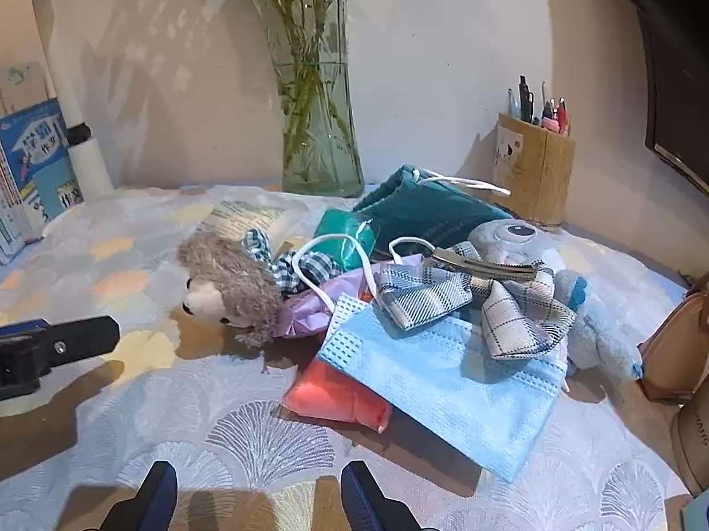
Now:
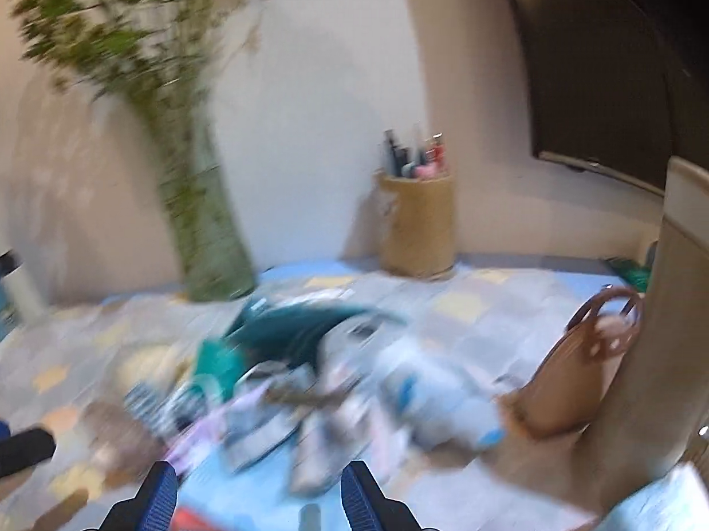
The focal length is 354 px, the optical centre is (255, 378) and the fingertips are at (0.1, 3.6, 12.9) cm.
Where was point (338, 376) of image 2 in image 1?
[507, 260]
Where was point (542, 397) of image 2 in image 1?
[660, 355]
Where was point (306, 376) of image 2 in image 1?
[474, 250]
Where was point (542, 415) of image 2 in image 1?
[657, 374]
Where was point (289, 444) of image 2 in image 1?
[460, 315]
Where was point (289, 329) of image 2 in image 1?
[435, 213]
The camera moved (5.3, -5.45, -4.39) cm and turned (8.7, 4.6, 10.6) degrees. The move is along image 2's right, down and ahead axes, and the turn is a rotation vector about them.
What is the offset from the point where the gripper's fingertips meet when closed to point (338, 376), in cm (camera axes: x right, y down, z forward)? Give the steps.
In image 1: (507, 260)
Lens distortion: too large to triangulate
Depth ≈ 19.1 cm
Right of the camera = (x − centre x) × depth / focal length = (338 − 255) × 19.1 / 354 = 4.5 cm
Down from the camera = (y − centre y) × depth / focal length = (376 − 378) × 19.1 / 354 = -0.1 cm
From the fingertips = (right, down, depth) − fingertips = (4.5, -0.1, 19.1) − (0.1, 3.6, 12.9) = (4.4, -3.7, 6.2) cm
Is that point where the fingertips would close? no
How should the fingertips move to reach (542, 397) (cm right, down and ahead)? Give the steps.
In image 1: (660, 355)
Lens distortion: too large to triangulate
Depth ≈ 16.6 cm
Right of the camera ≈ 17.8 cm
Down from the camera ≈ 1.2 cm
From the fingertips = (right, down, depth) − fingertips = (17.8, 1.2, 16.6) − (0.1, 3.6, 12.9) = (17.7, -2.4, 3.7) cm
Is that point where the fingertips would close? no
